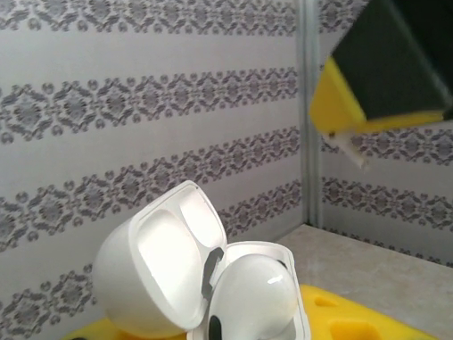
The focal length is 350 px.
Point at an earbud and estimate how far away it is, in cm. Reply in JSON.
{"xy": [254, 305], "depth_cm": 5.8}
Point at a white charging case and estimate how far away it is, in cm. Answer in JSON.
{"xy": [159, 265], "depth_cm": 5.9}
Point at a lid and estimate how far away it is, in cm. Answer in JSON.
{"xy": [173, 243], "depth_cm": 6.8}
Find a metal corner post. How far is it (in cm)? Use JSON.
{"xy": [308, 16], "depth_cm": 76.8}
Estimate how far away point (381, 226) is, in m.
0.788
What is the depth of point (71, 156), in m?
0.493
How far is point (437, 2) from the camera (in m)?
0.145
